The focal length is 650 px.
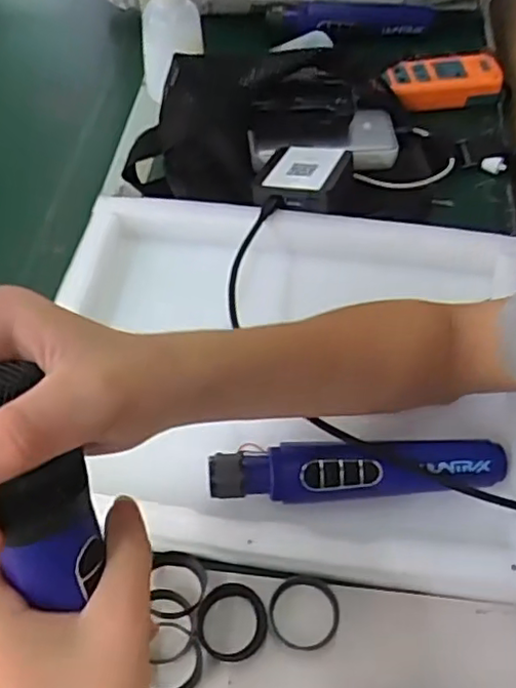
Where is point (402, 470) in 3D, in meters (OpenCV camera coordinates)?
(0.091, 0.080, 0.407)

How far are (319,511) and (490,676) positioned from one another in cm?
14.0

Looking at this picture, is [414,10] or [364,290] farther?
[414,10]

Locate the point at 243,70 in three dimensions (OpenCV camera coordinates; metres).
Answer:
(-0.014, -0.253, 0.626)

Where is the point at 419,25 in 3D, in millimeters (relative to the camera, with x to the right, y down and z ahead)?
(182, -360, 770)

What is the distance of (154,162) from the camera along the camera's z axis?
0.59 m

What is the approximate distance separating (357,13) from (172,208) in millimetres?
388

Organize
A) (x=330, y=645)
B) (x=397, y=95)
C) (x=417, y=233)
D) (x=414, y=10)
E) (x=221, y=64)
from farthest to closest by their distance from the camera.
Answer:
(x=414, y=10)
(x=397, y=95)
(x=221, y=64)
(x=417, y=233)
(x=330, y=645)

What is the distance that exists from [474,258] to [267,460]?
255 millimetres

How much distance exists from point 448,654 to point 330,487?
0.406 feet

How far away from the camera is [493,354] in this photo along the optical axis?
377mm

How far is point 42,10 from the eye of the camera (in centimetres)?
103.8

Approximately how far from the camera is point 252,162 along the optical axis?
0.63 m

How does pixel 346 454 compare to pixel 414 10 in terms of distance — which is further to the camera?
pixel 414 10

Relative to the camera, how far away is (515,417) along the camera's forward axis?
43.8 cm

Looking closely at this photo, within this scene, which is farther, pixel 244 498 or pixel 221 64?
pixel 221 64

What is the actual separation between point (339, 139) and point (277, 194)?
0.11 m

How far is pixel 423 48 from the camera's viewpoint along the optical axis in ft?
2.56

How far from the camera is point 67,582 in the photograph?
242 mm

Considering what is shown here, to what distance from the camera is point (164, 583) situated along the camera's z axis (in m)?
0.41

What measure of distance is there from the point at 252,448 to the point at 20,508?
0.696ft

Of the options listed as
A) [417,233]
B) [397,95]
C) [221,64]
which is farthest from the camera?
[397,95]

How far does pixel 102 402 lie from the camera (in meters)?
0.23
